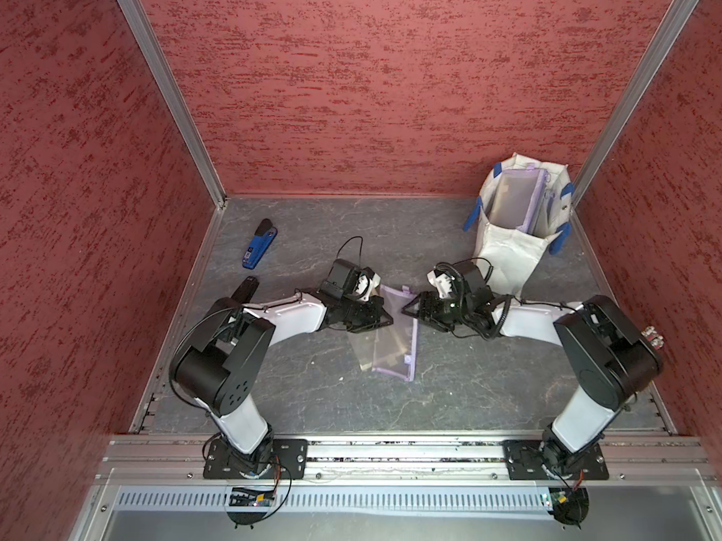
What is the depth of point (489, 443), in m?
0.789
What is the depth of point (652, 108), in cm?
91.5
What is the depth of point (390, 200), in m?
1.238
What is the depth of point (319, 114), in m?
1.018
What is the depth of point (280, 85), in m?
0.951
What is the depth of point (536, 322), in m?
0.590
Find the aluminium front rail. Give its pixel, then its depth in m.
(633, 459), 0.769 m
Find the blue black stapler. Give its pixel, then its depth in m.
(266, 232), 1.119 m
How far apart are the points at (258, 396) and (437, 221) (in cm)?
70.0
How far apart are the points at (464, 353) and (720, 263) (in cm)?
55.1
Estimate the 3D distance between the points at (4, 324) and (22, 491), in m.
0.276
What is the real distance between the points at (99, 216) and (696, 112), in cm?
125.9
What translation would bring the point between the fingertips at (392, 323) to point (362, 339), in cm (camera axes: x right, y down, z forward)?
-7.6, 4.8, 2.8
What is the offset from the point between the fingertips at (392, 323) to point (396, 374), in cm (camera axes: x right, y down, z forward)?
0.8, 10.7, -4.4
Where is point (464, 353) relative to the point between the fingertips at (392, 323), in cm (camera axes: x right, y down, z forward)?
17.6, 7.7, 0.7
